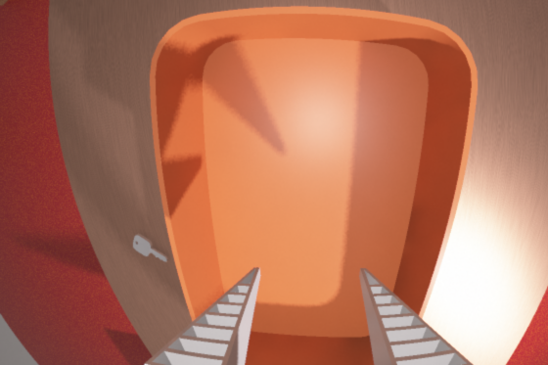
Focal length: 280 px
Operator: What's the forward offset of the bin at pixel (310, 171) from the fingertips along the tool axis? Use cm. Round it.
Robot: Roughly 7 centimetres.
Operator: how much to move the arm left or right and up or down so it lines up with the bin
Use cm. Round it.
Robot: Translate 0 centimetres to the right and 5 centimetres up.
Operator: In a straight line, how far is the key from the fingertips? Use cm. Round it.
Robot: Estimated at 20 centimetres.
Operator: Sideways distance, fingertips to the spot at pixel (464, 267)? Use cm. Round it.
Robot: Roughly 16 centimetres to the right.
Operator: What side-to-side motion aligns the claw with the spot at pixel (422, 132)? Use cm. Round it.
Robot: Looks like 9 centimetres to the right.
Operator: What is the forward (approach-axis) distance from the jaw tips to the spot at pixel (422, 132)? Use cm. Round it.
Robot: 7 centimetres in the pointing direction.
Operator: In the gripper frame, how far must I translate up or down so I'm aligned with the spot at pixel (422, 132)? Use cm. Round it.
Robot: Moving 8 centimetres up aligns it.
